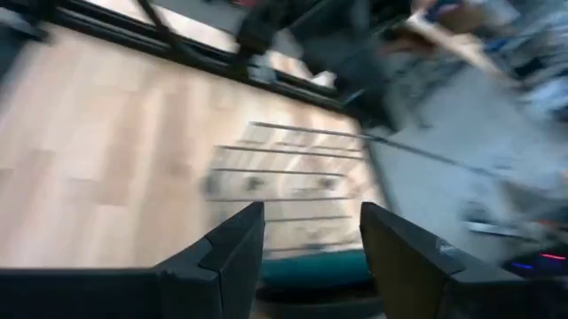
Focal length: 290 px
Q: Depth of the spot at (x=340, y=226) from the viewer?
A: Depth: 23 inches.
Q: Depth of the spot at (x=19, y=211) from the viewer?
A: Depth: 14 inches.
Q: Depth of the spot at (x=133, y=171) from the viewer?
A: Depth: 17 inches.
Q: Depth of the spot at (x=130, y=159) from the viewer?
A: Depth: 18 inches.
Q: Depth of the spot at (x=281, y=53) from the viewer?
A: Depth: 33 inches.
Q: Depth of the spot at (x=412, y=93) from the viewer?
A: Depth: 127 inches.
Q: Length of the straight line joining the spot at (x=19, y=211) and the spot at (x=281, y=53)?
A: 27 inches or so.
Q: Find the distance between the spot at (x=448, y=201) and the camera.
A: I'd say 94 inches.
